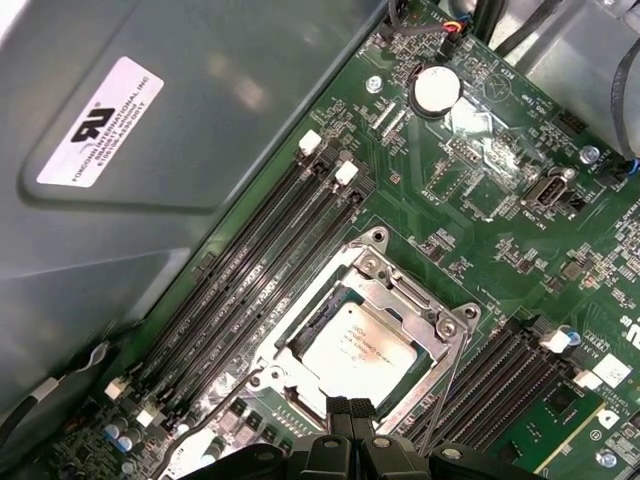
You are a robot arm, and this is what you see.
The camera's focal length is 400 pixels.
camera range to the chip at (351, 344):
182 mm.
the chip at (351, 344) distance from the green board at (480, 200):
88 mm.
distance camera to the spot at pixel (592, 239):
177 mm.
viewer distance to the silver cover at (399, 298):
180 mm.
